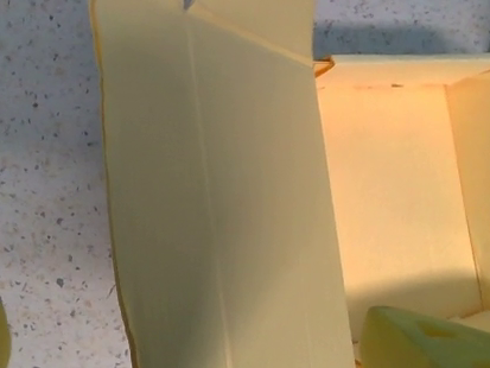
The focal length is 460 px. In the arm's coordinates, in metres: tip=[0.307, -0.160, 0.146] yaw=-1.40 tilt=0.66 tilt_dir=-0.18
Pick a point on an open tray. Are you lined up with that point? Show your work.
Open tray: at (398, 195)
Going straight down, the gripper lands at: (166, 312)
Offset right in the picture: about 0.160 m
Offset up in the picture: about 0.037 m
Picture right, in the arm's axes = (cos(yaw), sin(yaw)) = (cos(-1.40), sin(-1.40)) = (0.170, -0.985)
Picture up, in the arm's axes = (-sin(yaw), cos(yaw)) = (0.985, 0.170)
Move = offset right * picture right + offset up * picture up = 0.160 * (0.170, -0.985) + 0.037 * (0.985, 0.170) = (0.064, -0.151) m
New position = tip + move = (0.307, -0.160) + (0.064, -0.151) = (0.371, -0.311) m
Length of the move = sqrt(0.064^2 + (-0.151)^2) = 0.164 m
Lined up (within 0.02 m)? 0.164 >= 0.02, so no
